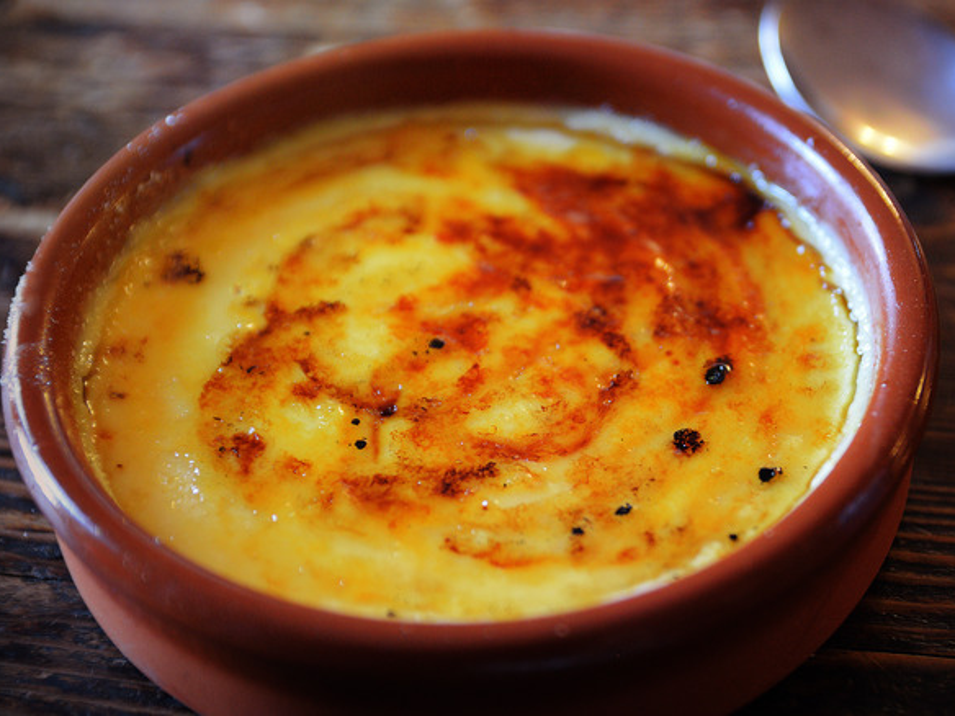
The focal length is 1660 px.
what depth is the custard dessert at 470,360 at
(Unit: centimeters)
Around 22.3 centimeters.
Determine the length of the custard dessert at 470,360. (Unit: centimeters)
Around 10.3 centimeters.
